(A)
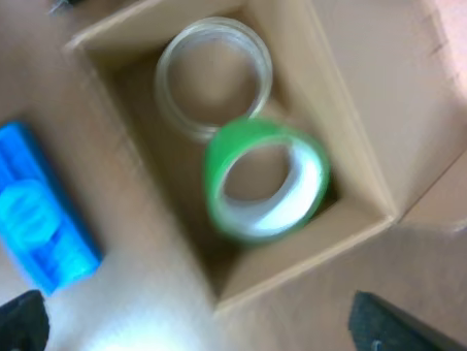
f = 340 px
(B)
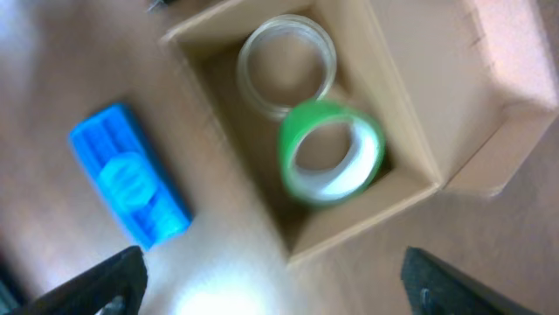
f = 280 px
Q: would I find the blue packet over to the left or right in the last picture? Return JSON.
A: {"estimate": "left"}
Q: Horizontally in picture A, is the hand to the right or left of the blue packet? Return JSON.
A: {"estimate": "right"}
